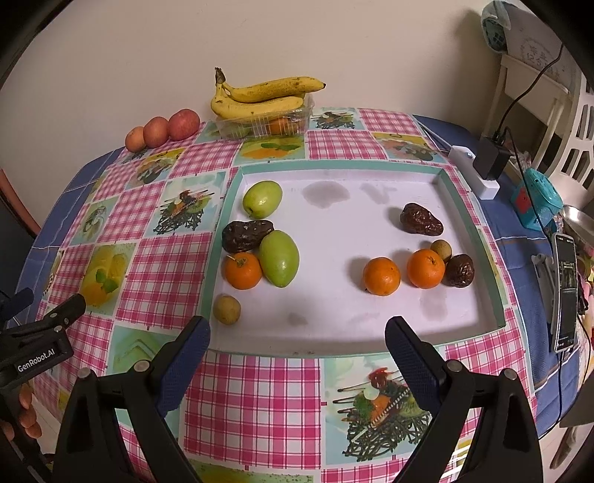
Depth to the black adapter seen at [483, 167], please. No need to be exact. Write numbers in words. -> Twenty-five centimetres.
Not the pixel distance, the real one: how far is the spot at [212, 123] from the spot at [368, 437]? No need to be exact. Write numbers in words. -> Sixty-three centimetres.
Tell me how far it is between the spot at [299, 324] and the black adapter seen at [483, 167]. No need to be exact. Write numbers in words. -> Thirty-six centimetres.
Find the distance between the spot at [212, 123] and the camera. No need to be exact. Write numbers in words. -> Forty-six centimetres.
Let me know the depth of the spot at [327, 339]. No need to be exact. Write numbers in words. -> Nineteen centimetres.
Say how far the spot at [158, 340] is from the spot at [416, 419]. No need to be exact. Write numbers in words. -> Twenty-six centimetres.
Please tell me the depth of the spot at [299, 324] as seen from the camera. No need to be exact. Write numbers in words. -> Twenty centimetres.
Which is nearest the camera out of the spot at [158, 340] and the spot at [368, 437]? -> The spot at [368, 437].
